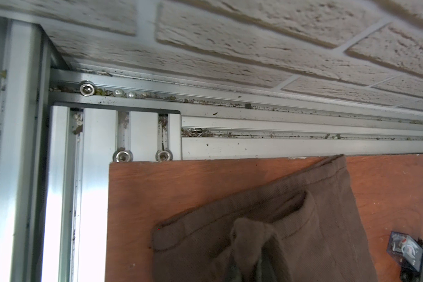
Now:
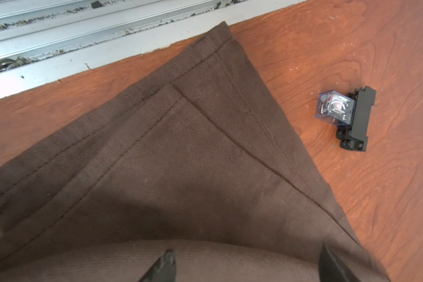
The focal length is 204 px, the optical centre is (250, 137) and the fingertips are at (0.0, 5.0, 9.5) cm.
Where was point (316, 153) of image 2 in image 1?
out of view
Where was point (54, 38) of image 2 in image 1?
[232, 126]
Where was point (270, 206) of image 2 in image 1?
out of view
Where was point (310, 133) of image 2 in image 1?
[381, 266]
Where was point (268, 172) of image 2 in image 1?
out of view
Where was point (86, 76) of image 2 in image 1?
[253, 162]
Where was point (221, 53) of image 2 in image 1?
[338, 176]
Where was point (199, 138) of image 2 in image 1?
[311, 240]
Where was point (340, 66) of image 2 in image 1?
[407, 212]
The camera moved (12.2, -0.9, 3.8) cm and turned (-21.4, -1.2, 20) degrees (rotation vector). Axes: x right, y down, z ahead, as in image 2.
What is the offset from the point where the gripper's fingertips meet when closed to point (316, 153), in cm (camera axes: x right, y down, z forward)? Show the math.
In image 1: out of view, so can't triangulate
Estimated depth ≈ 23.5 cm
Right of the camera = (x - centre x) * depth / focal length = (316 - 250) * 23.5 / 204 = 7.6 cm
Down from the camera = (y - centre y) * depth / focal length = (153 - 137) * 23.5 / 204 = 1.8 cm
From the fingertips = (right, down, depth) - fingertips = (7.6, 1.8, 23.5) - (0.0, 5.0, 9.5) = (7.6, -3.2, 14.0) cm
Between the fingers? no
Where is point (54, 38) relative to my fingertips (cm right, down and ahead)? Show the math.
In image 1: (232, 126)
Lens distortion: small
With the camera's turn undone = (232, 126) rotated by (21.4, 1.2, -20) degrees = (218, 53)
Parallax in x = 218 - 54 = 164 px
Pixels from centre = 218 - 250 = -32 px
Depth = (focal length * move right - pixels from centre * move ahead) / parallax = (204 * 12.2 - (-32) * 3.8) / 164 = (2488.8 - (-121.6)) / 164 = 2610.4 / 164 = 15.9 cm
Right of the camera ≈ -15.3 cm
Down from the camera ≈ -7.2 cm
From the fingertips = (right, down, depth) - fingertips = (-15.3, -7.2, 15.9) - (0.0, 5.0, 9.5) = (-15.3, -12.2, 6.4) cm
Between the fingers? no
